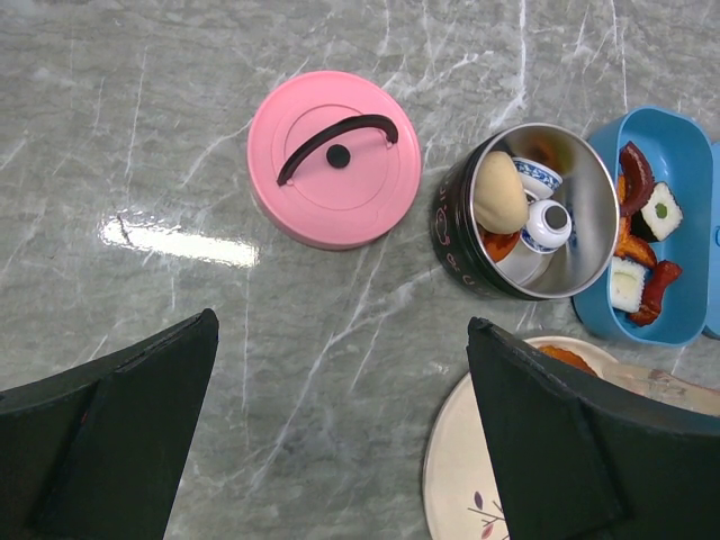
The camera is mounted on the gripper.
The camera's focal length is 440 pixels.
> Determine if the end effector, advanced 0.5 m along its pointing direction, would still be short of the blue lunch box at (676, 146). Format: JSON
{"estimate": false}
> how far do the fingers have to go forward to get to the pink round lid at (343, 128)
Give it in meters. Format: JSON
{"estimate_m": 0.152}
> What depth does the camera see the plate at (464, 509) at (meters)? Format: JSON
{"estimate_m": 0.316}
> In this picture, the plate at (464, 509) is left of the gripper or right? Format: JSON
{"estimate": "right"}
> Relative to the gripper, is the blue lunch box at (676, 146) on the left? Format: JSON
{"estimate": false}
